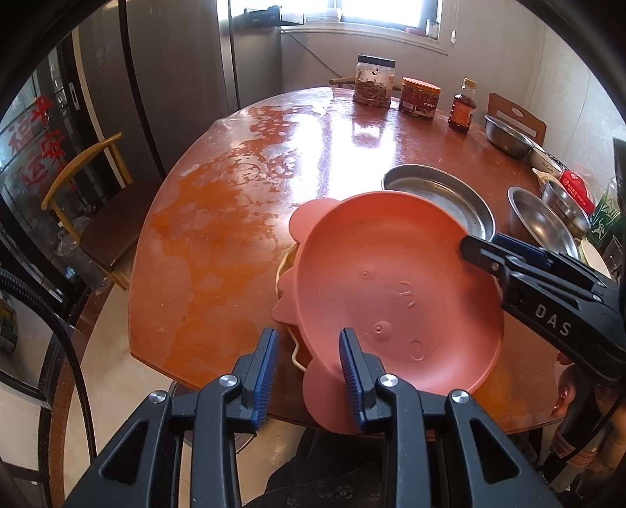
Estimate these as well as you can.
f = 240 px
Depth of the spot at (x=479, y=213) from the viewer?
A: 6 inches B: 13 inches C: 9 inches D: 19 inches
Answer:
C
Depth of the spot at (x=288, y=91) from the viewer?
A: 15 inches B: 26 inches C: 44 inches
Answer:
C
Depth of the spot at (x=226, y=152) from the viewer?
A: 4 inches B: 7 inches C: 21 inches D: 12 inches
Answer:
D
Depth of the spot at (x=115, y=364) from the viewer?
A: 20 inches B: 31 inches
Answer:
B
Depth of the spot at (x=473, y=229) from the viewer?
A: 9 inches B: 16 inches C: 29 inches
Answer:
A
